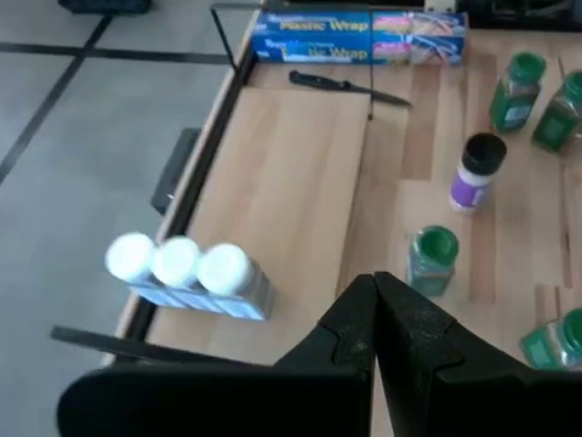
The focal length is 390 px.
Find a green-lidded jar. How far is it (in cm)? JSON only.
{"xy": [517, 91], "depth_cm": 49.9}
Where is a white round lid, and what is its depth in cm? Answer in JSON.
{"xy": [131, 248], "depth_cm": 36.2}
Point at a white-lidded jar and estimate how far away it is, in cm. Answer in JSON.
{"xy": [230, 277], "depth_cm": 33.8}
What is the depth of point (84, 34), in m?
2.141
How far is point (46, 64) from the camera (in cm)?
204.6
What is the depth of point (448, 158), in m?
0.558
